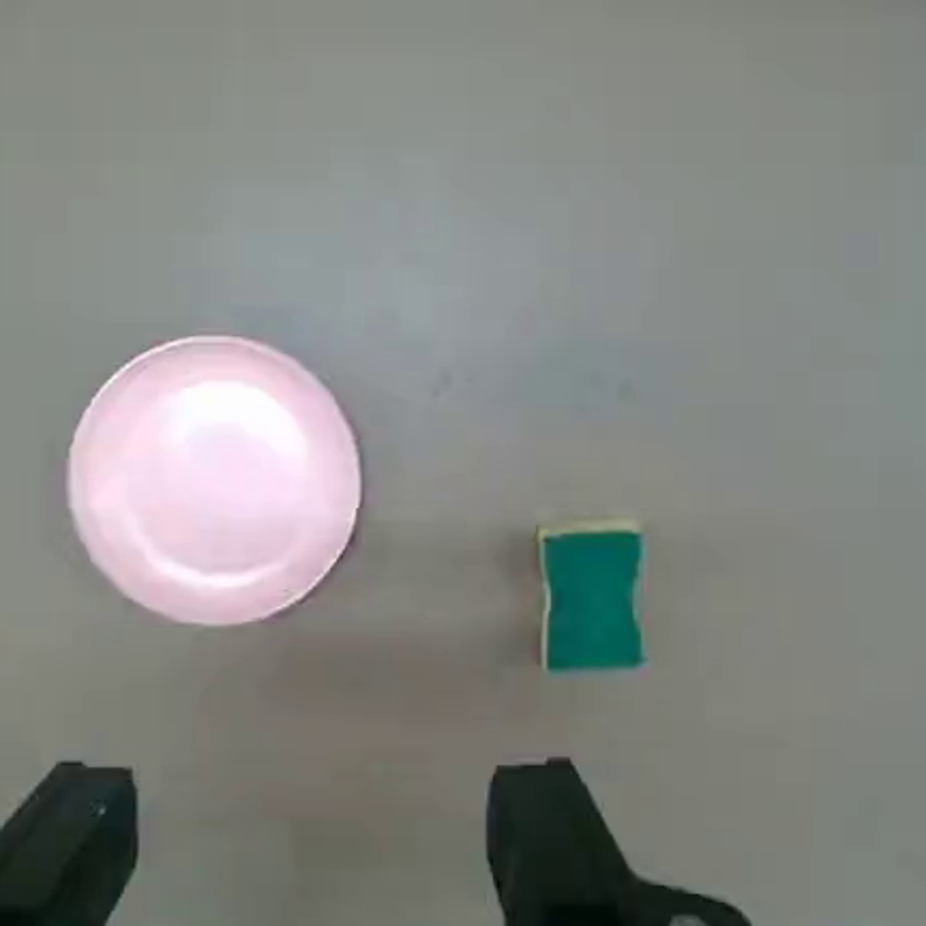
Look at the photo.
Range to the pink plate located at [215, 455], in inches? 23.1 in
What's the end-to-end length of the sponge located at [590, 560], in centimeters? 10.2 cm
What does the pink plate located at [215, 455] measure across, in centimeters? 20.1 cm
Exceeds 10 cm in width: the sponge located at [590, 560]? no
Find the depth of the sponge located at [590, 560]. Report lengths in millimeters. 571 mm
